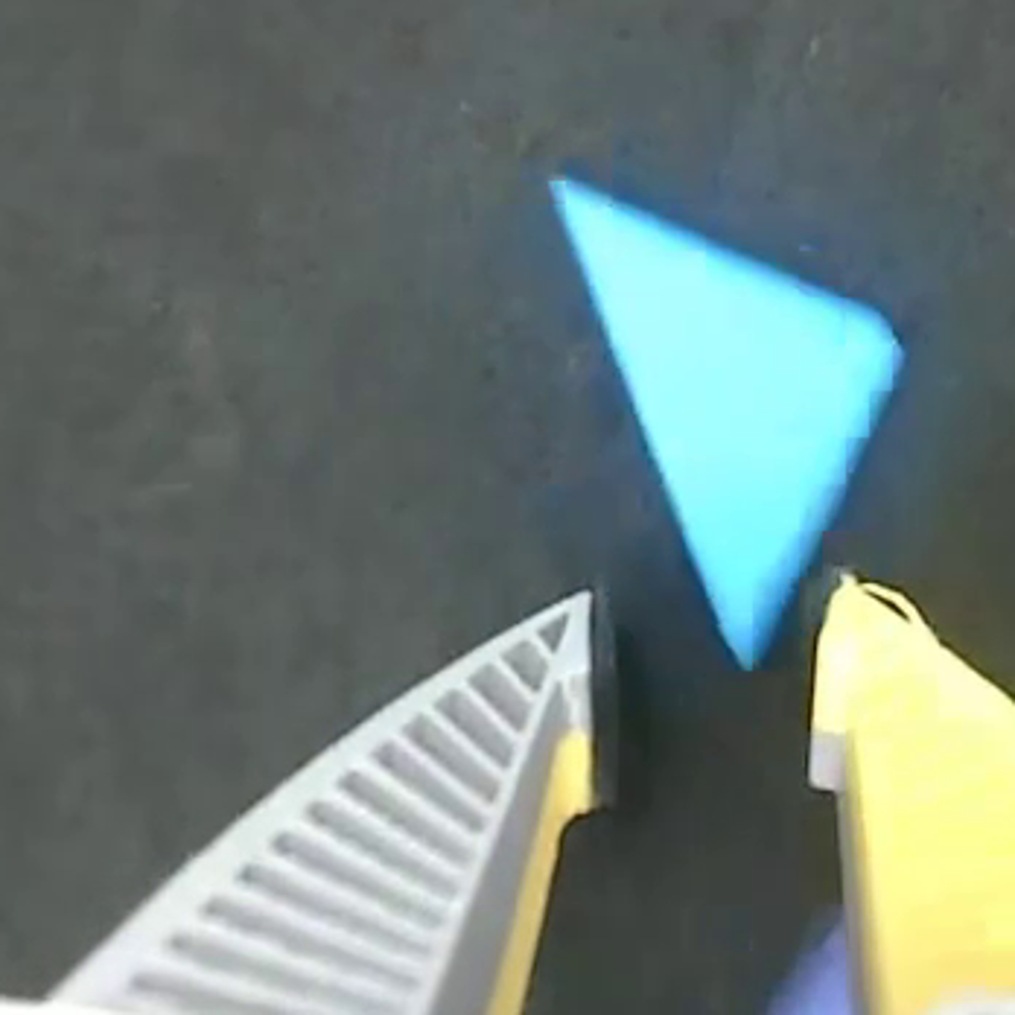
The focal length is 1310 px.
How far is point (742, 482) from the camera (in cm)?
12.7
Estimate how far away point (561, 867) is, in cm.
13.0
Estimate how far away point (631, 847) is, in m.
0.130
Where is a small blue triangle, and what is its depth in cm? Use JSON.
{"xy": [759, 371], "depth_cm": 12.7}
